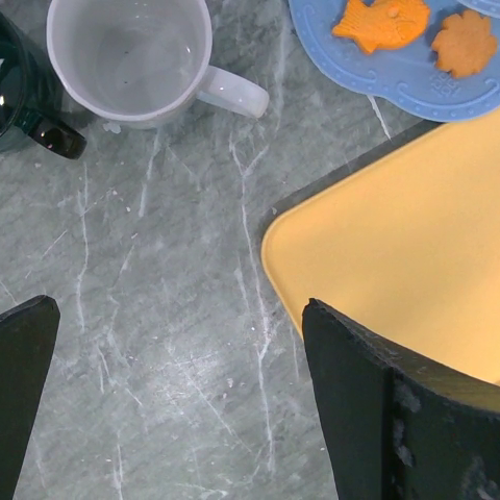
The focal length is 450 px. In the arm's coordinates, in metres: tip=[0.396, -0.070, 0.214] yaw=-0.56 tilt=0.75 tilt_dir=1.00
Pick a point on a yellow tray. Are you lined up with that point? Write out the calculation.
Yellow tray: pixel (490, 214)
Where the gripper would land if it went straight down: (185, 239)
Error right in the image ≈ 0.236 m
Error up in the image ≈ 0.021 m
Image right, in the arm's axes = (cos(yaw), sin(yaw)) = (cos(-0.56), sin(-0.56)) = (0.847, -0.531)
Image up, in the arm's axes = (-sin(yaw), cos(yaw)) = (0.531, 0.847)
Move = error right × image right + error up × image up = 0.236 × (0.847, -0.531) + 0.021 × (0.531, 0.847) = (0.211, -0.108) m
New position = tip + move = (0.396, -0.070) + (0.211, -0.108) = (0.607, -0.178) m
Length of the move = √(0.211² + (-0.108)²) = 0.237 m
Lined up (within 0.02 m)? 0.237 ≥ 0.02, so no
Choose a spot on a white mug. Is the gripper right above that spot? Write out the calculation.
White mug: pixel (127, 46)
Where the gripper would land if it went straight down: (185, 239)
Error right in the image ≈ -0.042 m
Error up in the image ≈ 0.138 m
Image right, in the arm's axes = (cos(yaw), sin(yaw)) = (cos(-0.56), sin(-0.56)) = (0.847, -0.531)
Image up, in the arm's axes = (-sin(yaw), cos(yaw)) = (0.531, 0.847)
Move = error right × image right + error up × image up = -0.042 × (0.847, -0.531) + 0.138 × (0.531, 0.847) = (0.038, 0.139) m
New position = tip + move = (0.396, -0.070) + (0.038, 0.139) = (0.434, 0.069) m
Length of the move = √(0.038² + 0.139²) = 0.144 m
Lined up (within 0.02 m)? 0.144 ≥ 0.02, so no
